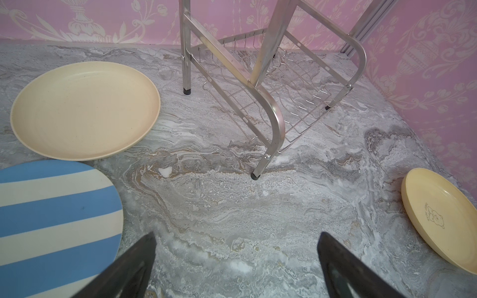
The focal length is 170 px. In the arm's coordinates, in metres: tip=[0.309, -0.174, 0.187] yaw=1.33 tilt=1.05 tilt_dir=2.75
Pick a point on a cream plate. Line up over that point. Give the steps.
Cream plate: pixel (85, 111)
Going straight down, the gripper lands at: (204, 252)
Offset right in the image ≈ -0.224 m
Offset up in the image ≈ 0.199 m
Image right, in the arm's axes = (cos(yaw), sin(yaw)) = (cos(1.33), sin(1.33)) = (0.238, 0.971)
Image up, in the arm's axes = (-sin(yaw), cos(yaw)) = (-0.971, 0.238)
Move = offset right × image right + offset up × image up = -0.224 × (0.238, 0.971) + 0.199 × (-0.971, 0.238) = (-0.247, -0.170) m
Goal = tip + move = (0.309, -0.174) + (-0.247, -0.170) = (0.062, -0.344) m
Distance to move = √((-0.247)² + (-0.170)²) = 0.300 m
Lined up before the move (within 0.02 m)? 0.300 ≥ 0.02, so no
